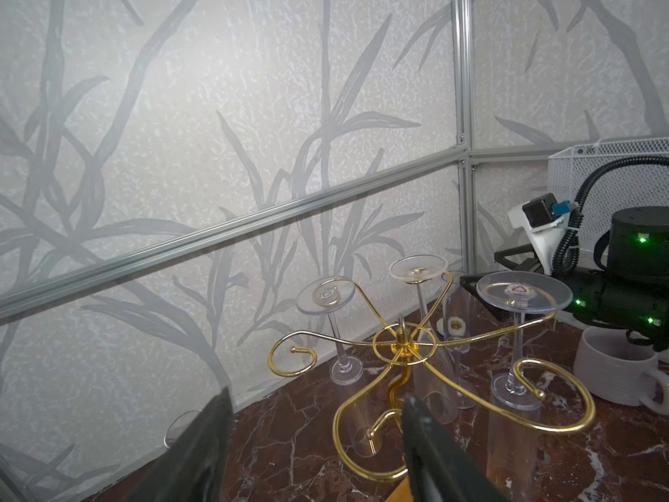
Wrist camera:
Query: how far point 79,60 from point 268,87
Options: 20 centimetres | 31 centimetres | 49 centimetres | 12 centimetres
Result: 31 centimetres
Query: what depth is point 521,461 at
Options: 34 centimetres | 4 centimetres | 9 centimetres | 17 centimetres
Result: 34 centimetres
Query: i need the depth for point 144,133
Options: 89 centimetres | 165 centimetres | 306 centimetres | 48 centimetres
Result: 48 centimetres
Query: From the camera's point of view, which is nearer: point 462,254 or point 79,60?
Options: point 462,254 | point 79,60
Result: point 79,60
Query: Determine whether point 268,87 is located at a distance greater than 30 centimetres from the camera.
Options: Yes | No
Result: Yes
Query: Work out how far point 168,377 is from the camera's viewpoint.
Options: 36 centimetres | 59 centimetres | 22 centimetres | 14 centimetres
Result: 59 centimetres
